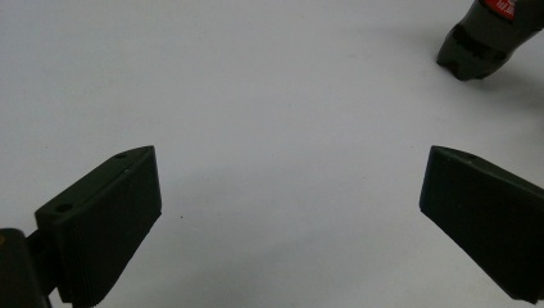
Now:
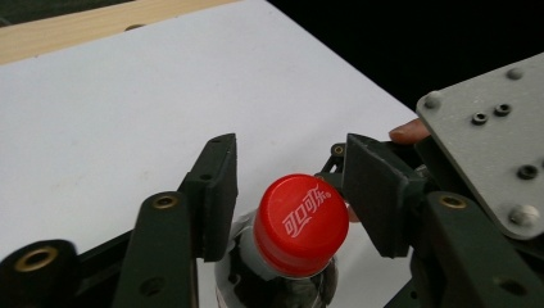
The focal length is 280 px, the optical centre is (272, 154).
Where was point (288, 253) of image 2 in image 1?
moved
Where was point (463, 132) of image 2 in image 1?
moved
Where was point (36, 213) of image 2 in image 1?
[342, 62]
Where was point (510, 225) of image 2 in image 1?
moved
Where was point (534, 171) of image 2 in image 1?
moved
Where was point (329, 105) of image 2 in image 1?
out of view
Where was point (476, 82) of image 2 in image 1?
moved
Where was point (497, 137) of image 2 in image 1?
moved
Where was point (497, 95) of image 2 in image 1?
moved
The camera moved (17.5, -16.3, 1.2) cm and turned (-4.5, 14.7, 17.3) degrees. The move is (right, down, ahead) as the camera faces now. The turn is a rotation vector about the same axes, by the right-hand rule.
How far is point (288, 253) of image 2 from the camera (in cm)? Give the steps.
Match in image 1: it moved, so can't triangulate
Depth: about 8.8 cm
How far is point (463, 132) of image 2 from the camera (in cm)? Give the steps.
Match in image 1: it moved, so can't triangulate
Depth: about 10.7 cm
